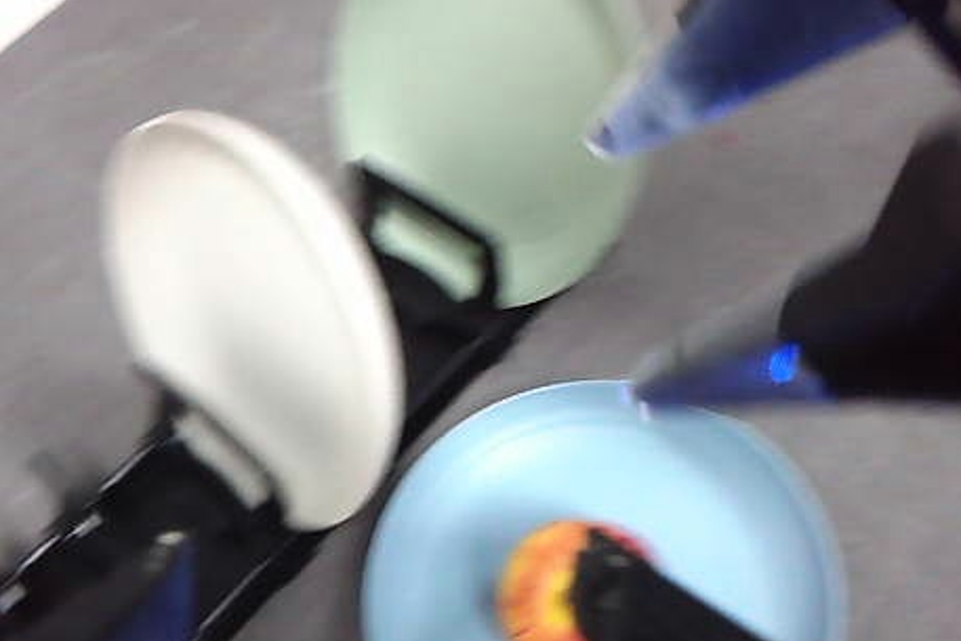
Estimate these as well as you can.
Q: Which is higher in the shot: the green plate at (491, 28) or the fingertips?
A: The green plate at (491, 28) is higher in the shot.
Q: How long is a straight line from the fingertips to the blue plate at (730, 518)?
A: Around 34.6 cm to the blue plate at (730, 518).
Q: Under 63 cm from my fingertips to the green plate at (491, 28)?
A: Yes.
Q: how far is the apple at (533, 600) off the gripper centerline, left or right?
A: Just about 6.0 cm to the right.
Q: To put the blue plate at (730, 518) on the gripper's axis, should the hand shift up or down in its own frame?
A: You'd move down.
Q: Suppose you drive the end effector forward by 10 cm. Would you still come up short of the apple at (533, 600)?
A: Yes.
